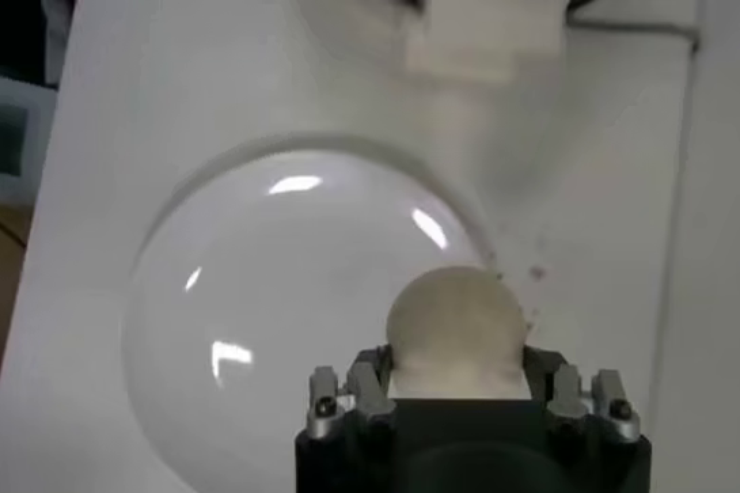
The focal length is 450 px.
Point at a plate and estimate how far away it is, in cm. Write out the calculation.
Location: (270, 313)
Endpoints: (157, 446), (384, 165)
Size in pixels = √((384 - 157)² + (446 - 165)²) = 361 px
True size ≈ 29.9 cm
Depth = focal length · true size / size in pixels = 450 · 29.9 / 361 = 37.3 cm
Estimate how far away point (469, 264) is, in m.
0.421
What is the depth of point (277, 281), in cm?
39.5
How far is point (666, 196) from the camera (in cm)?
48.1
